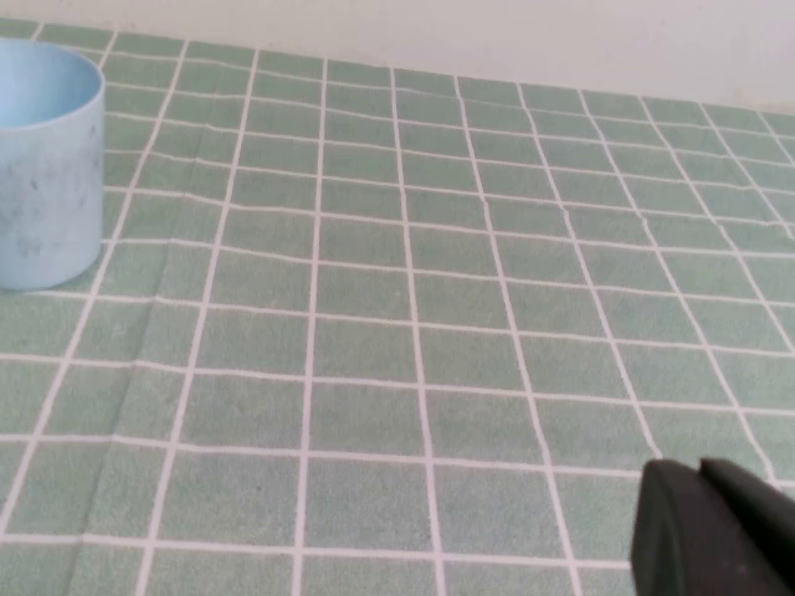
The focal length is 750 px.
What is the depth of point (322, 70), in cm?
53.0
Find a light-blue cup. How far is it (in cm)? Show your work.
Location: (51, 87)
Opposite edges: (52, 45), (52, 286)
Size in pixels = 286 - 45 = 241 px
Actual size ≈ 10.1 cm
Depth = focal length * actual size / size in pixels = 750 * 10.1 / 241 = 31.4 cm
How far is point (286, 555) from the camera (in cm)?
25.1
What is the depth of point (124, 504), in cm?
25.5
